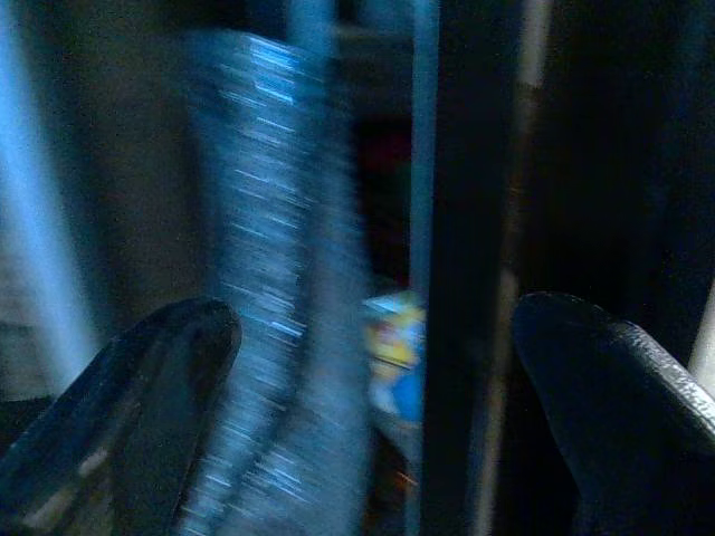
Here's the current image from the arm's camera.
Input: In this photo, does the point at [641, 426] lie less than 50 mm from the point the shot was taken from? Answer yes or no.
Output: no
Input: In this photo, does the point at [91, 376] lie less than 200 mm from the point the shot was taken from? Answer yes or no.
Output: yes
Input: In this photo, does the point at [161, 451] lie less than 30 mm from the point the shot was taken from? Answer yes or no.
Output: no
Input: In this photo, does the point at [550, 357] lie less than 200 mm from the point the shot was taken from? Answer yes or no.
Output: yes
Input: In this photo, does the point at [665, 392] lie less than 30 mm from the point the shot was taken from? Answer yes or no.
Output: no
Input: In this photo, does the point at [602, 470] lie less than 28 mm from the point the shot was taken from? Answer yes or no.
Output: no
